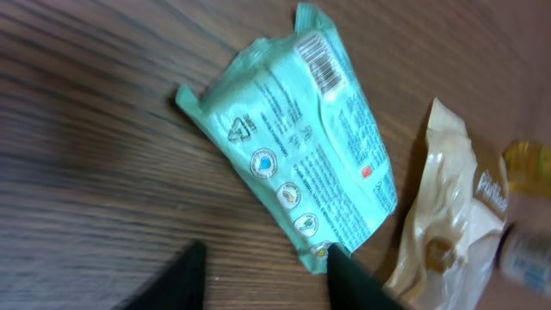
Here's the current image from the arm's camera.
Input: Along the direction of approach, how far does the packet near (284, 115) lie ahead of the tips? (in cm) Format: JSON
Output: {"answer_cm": 4.0}
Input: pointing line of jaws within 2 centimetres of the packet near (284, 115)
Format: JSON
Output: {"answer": false}
